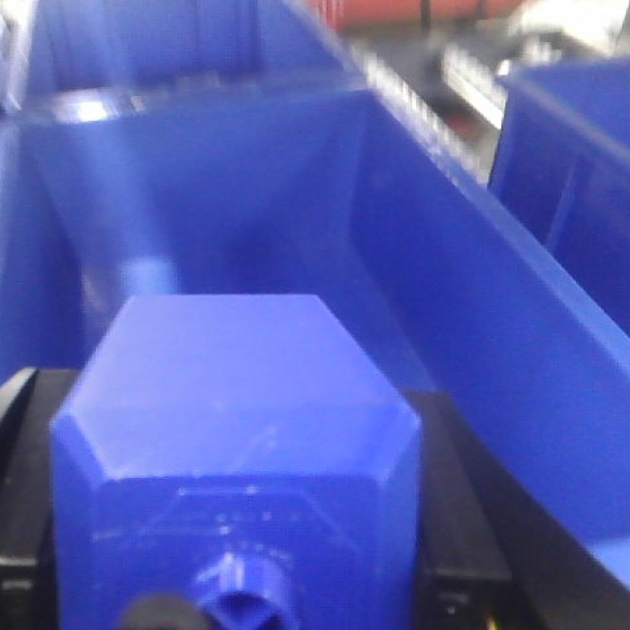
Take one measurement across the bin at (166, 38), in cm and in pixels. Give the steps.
Physical size ≈ 34.7 cm
Endpoints: (12, 55), (317, 23)
Size in pixels = √((317 − 12)² + (55 − 23)²) = 307 px
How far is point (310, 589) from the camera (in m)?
0.073
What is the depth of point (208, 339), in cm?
9.5
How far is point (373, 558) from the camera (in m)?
0.072
